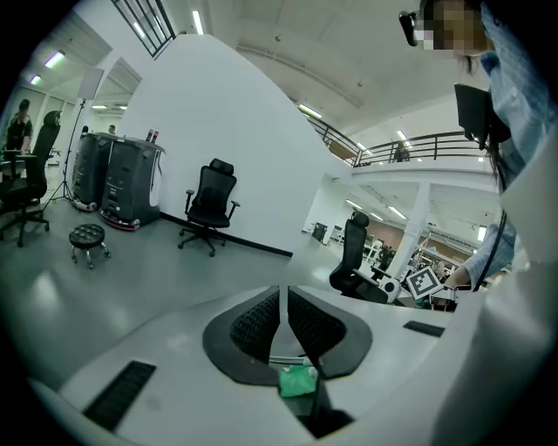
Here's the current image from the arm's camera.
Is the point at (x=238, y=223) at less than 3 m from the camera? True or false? true
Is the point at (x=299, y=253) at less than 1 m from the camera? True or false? false
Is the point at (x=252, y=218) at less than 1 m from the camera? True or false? false
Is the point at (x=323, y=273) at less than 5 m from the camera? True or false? true
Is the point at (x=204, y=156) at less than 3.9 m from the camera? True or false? true
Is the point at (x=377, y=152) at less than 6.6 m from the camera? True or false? true
